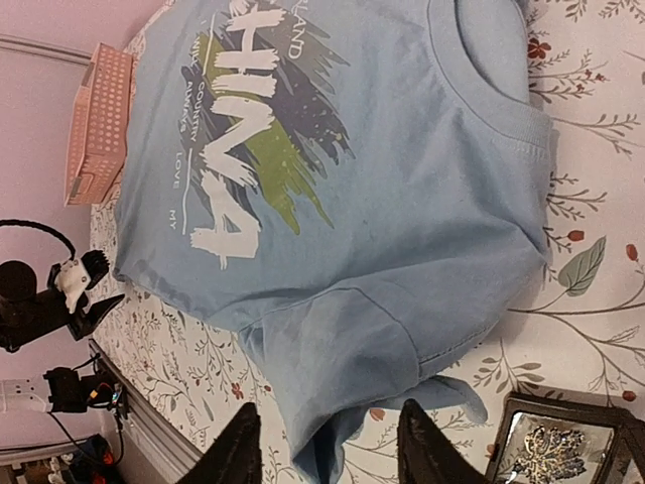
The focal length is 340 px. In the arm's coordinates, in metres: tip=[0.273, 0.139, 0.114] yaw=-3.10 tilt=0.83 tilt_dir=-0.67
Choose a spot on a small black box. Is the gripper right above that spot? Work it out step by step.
Small black box: pixel (564, 406)
Going straight down, the gripper lands at: (416, 365)
Error right in the picture ≈ 0.067 m
Error up in the picture ≈ -0.031 m
Picture right, in the arm's axes = (cos(yaw), sin(yaw)) = (cos(-3.10), sin(-3.10)) = (-0.999, -0.042)
Picture up, in the arm's axes = (-sin(yaw), cos(yaw)) = (0.042, -0.999)
Move = error right * picture right + error up * picture up = 0.067 * (-0.999, -0.042) + (-0.031) * (0.042, -0.999) = (-0.068, 0.028) m
New position = tip + move = (0.273, 0.139) + (-0.068, 0.028) = (0.205, 0.167) m
Distance to move = sqrt((-0.068)^2 + 0.028^2) = 0.074 m
Lined up (within 0.02 m)? 0.074 >= 0.02, so no
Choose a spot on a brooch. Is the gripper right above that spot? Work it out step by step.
Brooch: pixel (549, 451)
Going straight down, the gripper lands at: (416, 365)
Error right in the picture ≈ 0.063 m
Error up in the picture ≈ -0.054 m
Picture right, in the arm's axes = (cos(yaw), sin(yaw)) = (cos(-3.10), sin(-3.10)) = (-0.999, -0.042)
Picture up, in the arm's axes = (-sin(yaw), cos(yaw)) = (0.042, -0.999)
Move = error right * picture right + error up * picture up = 0.063 * (-0.999, -0.042) + (-0.054) * (0.042, -0.999) = (-0.065, 0.051) m
New position = tip + move = (0.273, 0.139) + (-0.065, 0.051) = (0.208, 0.190) m
Distance to move = sqrt((-0.065)^2 + 0.051^2) = 0.083 m
Lined up (within 0.02 m)? 0.083 >= 0.02, so no
